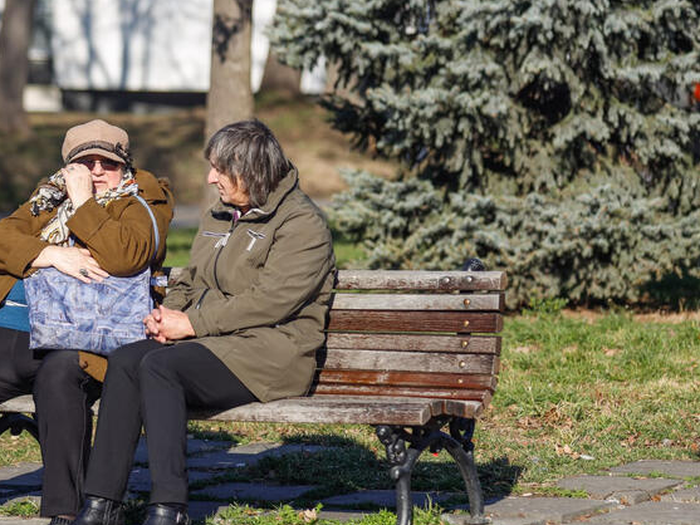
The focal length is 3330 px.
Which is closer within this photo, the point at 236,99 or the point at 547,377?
the point at 547,377

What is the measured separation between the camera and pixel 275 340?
41.0ft

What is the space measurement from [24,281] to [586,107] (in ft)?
34.1

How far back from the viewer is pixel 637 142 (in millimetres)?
22966

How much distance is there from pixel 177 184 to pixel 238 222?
137 ft

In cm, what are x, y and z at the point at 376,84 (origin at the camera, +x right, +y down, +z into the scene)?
(19, -127, 2378)

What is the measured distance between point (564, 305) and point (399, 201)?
54.6 inches

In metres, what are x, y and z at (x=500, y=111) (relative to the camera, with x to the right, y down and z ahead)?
(1.01, -1.01, 22.39)

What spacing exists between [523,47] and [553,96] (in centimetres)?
113

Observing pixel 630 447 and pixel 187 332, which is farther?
pixel 630 447

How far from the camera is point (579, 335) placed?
69.0ft

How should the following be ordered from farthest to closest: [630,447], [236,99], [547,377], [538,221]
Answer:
[236,99] > [538,221] > [547,377] > [630,447]

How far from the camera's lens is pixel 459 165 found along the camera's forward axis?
23.1 metres

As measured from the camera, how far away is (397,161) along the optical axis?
964 inches

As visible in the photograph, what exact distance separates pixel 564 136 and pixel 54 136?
3638cm

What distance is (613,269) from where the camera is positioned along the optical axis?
22.7 metres

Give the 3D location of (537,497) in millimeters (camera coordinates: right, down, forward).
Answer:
(759, 955, 13512)

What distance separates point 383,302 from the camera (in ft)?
43.2

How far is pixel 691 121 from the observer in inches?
898

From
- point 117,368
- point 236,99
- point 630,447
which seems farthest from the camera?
point 236,99

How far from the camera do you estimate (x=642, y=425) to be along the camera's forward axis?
1652 centimetres

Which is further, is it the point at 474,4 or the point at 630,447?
the point at 474,4

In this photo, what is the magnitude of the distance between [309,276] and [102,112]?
203 feet
